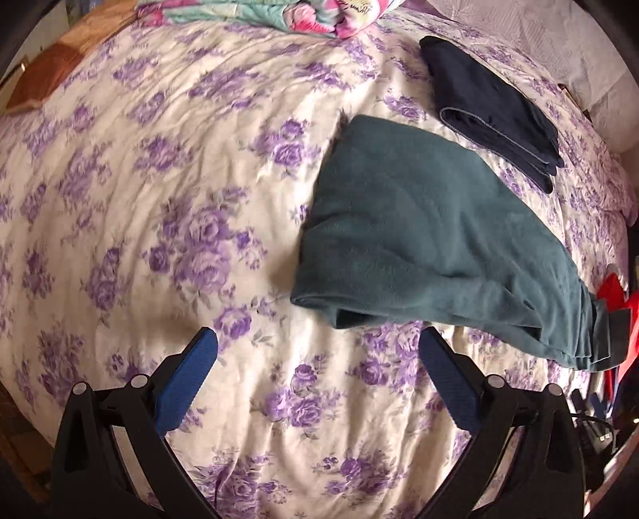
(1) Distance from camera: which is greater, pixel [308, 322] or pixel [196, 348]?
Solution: That's pixel [308, 322].
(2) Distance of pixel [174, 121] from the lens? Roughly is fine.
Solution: Roughly 16 cm from the viewpoint.
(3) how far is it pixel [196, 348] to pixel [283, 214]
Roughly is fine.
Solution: Just about 9 cm.
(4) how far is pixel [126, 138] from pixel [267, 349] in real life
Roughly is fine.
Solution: I get 22 cm.
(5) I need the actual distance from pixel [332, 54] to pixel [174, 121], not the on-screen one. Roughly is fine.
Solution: Around 17 cm.
